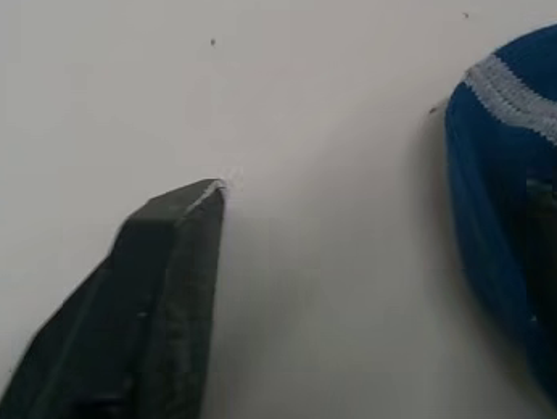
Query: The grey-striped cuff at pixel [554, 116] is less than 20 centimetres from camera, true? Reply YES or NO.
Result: YES.
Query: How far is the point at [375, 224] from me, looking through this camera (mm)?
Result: About 106 millimetres.
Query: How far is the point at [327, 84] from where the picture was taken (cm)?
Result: Maybe 12.1 centimetres.
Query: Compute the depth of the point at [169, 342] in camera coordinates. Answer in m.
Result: Depth: 0.071 metres.
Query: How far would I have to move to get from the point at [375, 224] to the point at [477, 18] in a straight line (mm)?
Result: ~58 millimetres
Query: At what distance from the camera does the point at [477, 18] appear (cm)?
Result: Around 13.2 centimetres.
